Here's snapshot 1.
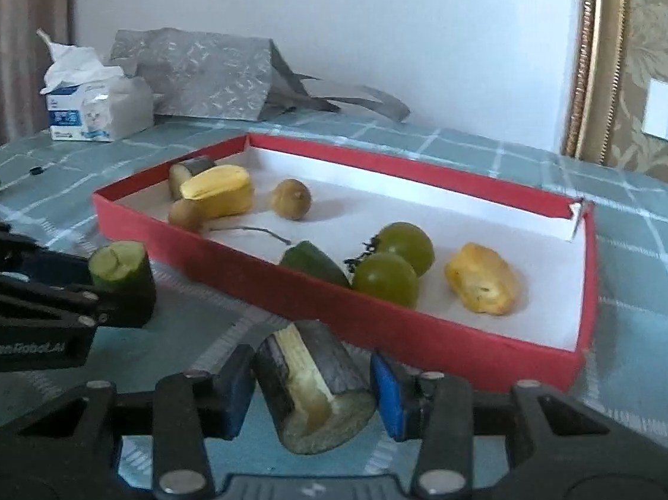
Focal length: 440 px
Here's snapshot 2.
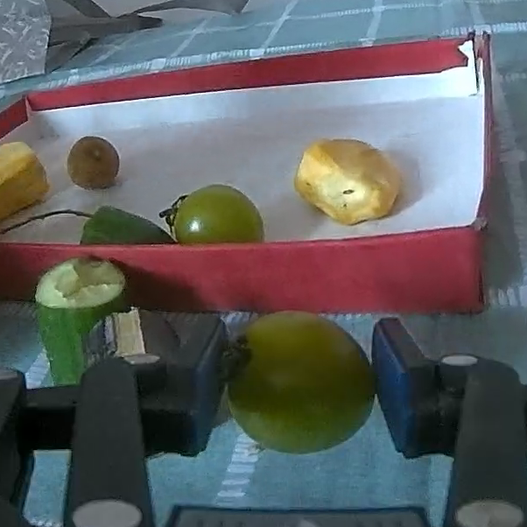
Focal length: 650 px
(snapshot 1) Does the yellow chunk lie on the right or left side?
left

